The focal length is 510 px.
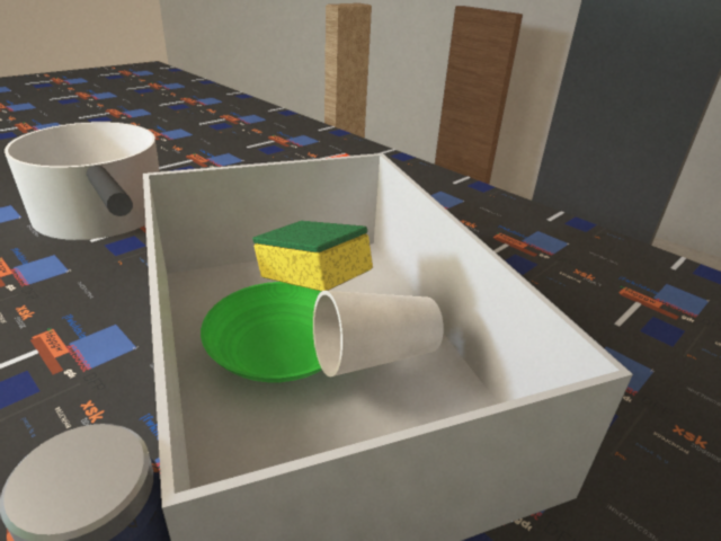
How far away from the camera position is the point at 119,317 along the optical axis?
1.671ft

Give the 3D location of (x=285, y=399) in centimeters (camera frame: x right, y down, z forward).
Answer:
(-6.2, 10.7, 42.5)

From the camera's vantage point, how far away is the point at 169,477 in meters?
0.229

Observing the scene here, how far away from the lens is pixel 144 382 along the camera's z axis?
0.437m

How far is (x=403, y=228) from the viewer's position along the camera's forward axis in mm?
559

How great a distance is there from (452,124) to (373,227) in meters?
2.303

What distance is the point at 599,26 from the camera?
1.319 m

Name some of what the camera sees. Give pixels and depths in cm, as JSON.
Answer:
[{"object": "cup", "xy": [373, 329], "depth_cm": 38.2}, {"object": "sponge", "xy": [313, 254], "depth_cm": 39.9}, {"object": "pot", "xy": [70, 189], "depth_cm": 59.5}, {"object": "bowl", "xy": [264, 333], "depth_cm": 48.9}]

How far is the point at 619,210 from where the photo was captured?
1446 millimetres

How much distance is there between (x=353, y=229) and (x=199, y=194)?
0.203 meters

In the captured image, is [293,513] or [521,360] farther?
[521,360]

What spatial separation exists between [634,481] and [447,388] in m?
0.153

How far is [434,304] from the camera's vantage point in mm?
420

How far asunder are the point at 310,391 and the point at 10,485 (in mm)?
243

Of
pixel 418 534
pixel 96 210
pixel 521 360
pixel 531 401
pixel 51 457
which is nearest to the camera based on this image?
pixel 51 457

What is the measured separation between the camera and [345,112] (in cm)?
167.1

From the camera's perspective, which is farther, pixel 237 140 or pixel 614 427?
pixel 237 140

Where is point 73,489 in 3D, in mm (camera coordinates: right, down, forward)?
(-120, 92, 215)
